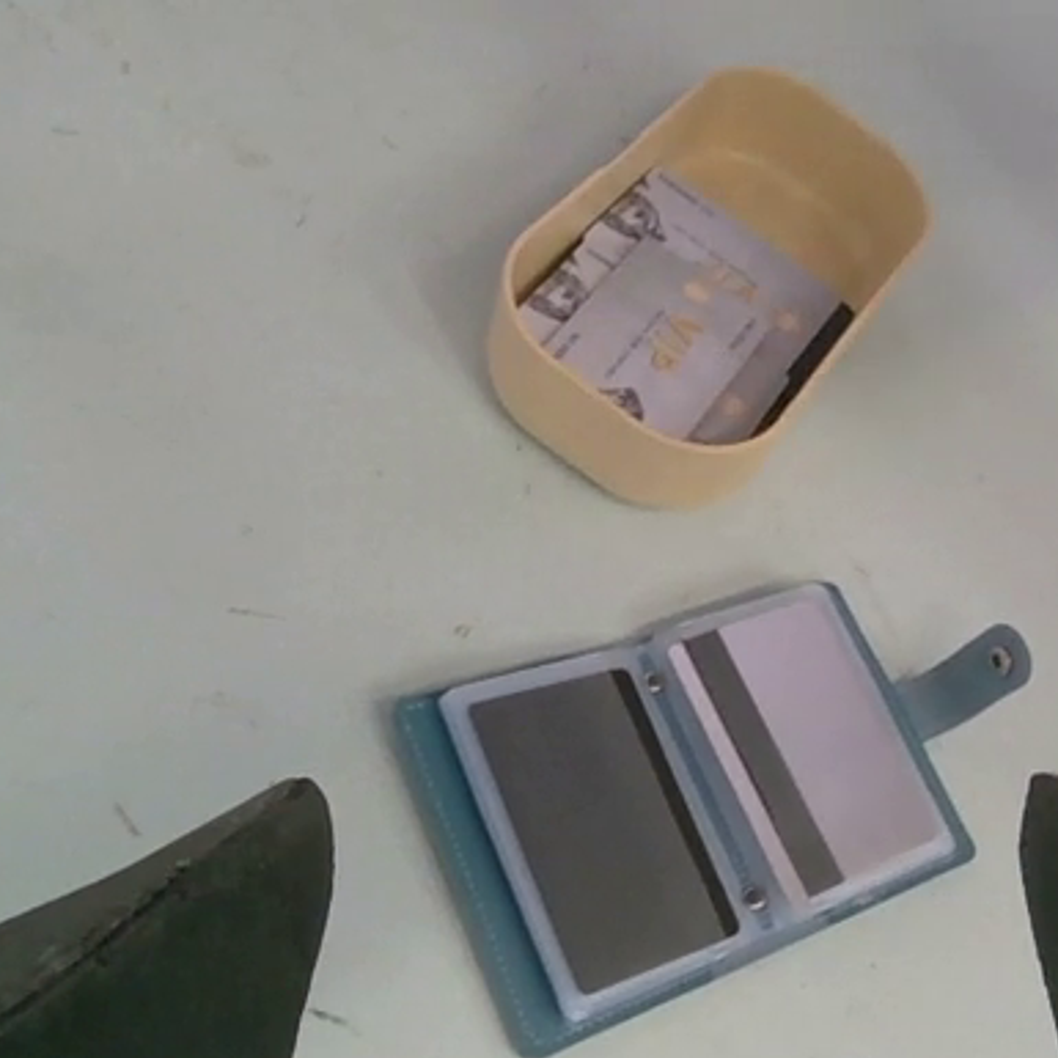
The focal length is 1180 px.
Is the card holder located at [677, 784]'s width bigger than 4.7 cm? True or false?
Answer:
true
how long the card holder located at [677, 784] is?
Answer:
18.3 cm
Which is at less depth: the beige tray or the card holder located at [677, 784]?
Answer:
the card holder
